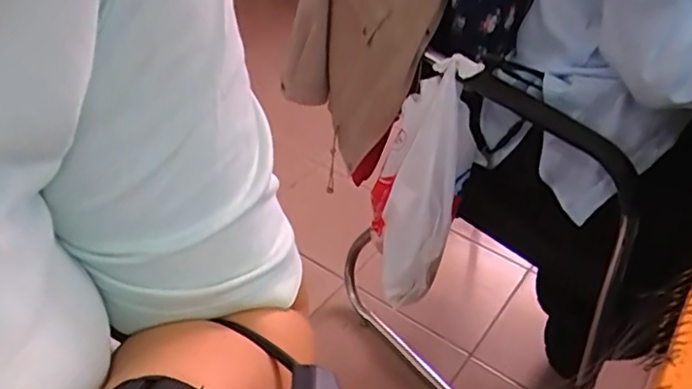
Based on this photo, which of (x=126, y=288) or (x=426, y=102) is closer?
(x=126, y=288)

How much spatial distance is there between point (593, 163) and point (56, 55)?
76.3 centimetres

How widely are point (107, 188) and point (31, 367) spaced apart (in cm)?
6.0

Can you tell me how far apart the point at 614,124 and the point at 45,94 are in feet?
2.851

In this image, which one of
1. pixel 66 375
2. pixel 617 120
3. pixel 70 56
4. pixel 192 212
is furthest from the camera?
pixel 617 120

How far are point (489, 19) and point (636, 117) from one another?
0.294 m

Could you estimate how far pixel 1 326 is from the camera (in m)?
0.166

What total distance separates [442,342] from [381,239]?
1.384ft

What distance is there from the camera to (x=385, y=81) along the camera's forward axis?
38.54 inches

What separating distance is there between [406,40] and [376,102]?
0.432 ft

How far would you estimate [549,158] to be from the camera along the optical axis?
2.817 ft

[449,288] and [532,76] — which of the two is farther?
[449,288]

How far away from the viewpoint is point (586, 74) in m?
0.880

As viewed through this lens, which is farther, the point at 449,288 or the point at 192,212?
the point at 449,288

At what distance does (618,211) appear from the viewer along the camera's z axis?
0.813 m

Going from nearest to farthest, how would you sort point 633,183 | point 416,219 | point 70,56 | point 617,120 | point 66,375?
point 70,56 → point 66,375 → point 633,183 → point 617,120 → point 416,219

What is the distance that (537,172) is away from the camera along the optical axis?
89.0 cm

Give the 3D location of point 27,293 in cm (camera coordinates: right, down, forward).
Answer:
(-9.4, 2.9, 17.6)

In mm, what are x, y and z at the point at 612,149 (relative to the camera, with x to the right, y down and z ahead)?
(360, -61, 807)

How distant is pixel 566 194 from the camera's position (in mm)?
868

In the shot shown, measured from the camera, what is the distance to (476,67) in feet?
2.940

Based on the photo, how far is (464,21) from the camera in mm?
966

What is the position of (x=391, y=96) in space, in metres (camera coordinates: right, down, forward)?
(0.076, -0.163, 1.000)
